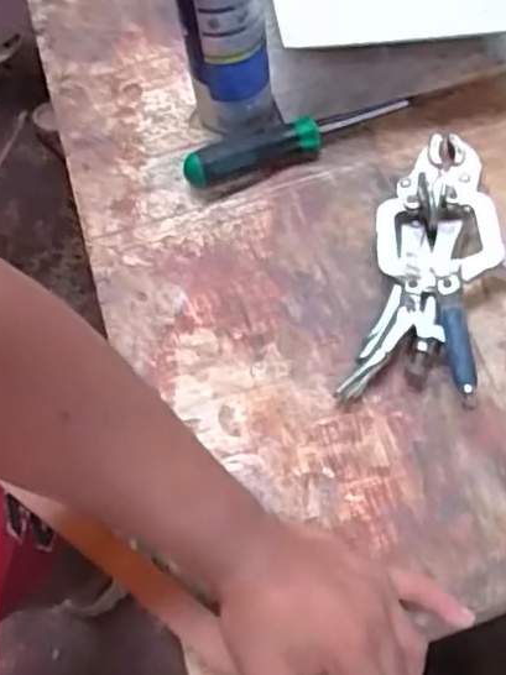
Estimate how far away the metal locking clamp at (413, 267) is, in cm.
57.3
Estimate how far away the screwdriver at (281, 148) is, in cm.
63.9
